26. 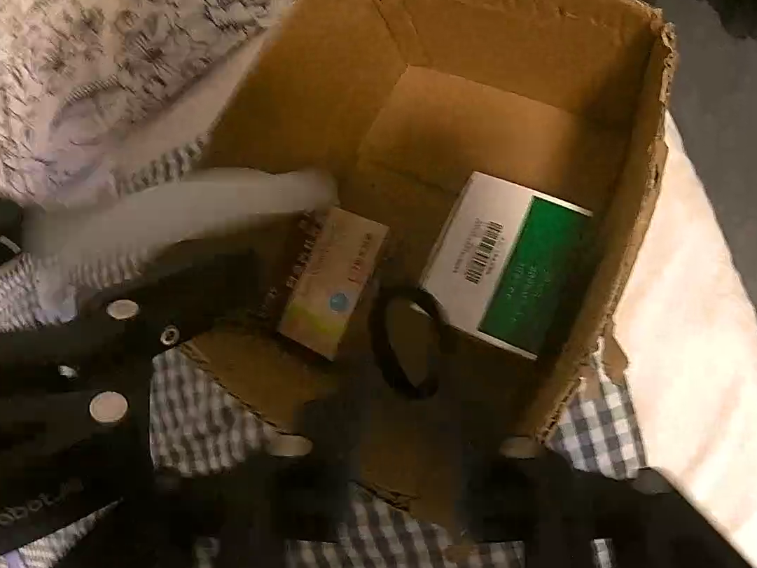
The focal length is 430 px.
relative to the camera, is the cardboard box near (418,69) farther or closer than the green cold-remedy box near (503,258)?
farther
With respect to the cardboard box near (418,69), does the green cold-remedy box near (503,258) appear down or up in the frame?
down
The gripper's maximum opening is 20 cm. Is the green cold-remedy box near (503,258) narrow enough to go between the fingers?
yes
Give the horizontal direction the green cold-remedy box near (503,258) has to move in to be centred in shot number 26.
left
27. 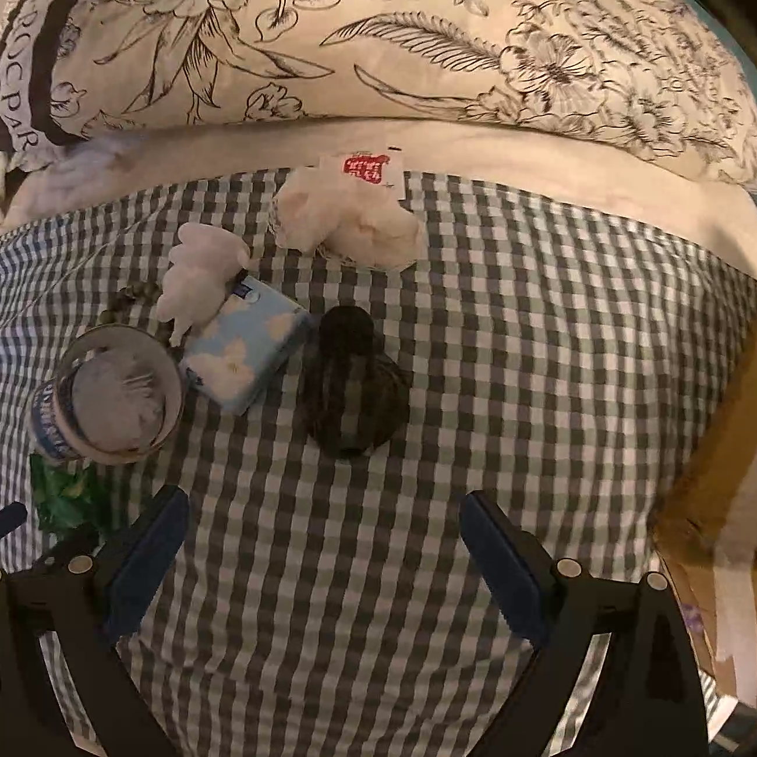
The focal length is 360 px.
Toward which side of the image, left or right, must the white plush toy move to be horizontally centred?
right
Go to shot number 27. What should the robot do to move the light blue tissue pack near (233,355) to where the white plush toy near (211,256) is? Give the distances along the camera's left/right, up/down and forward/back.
left by 1.6 cm, up by 5.7 cm, forward by 0.2 cm
